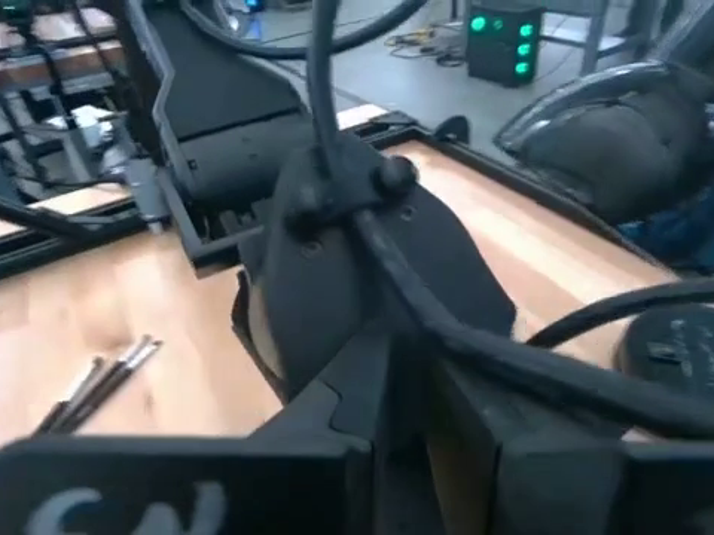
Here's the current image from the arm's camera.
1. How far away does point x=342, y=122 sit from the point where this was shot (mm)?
Close to 820 mm.
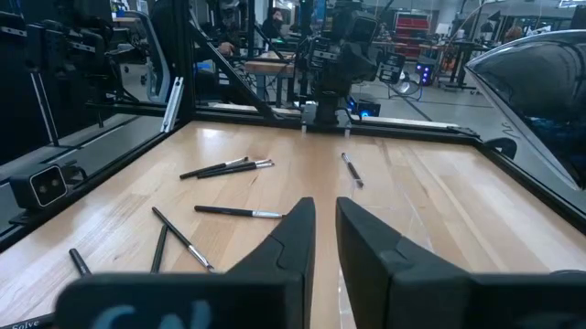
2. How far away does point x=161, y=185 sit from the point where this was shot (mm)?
Close to 438 mm.
